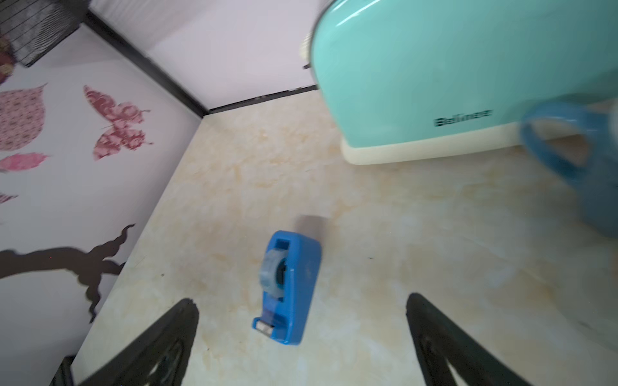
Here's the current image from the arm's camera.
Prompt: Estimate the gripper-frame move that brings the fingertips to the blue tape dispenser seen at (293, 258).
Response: Left: 1.2 centimetres, down: 9.8 centimetres, forward: 13.1 centimetres.

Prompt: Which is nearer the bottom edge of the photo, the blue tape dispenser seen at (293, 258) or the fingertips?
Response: The fingertips.

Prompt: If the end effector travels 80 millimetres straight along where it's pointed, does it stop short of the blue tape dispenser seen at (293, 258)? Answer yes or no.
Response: Yes.

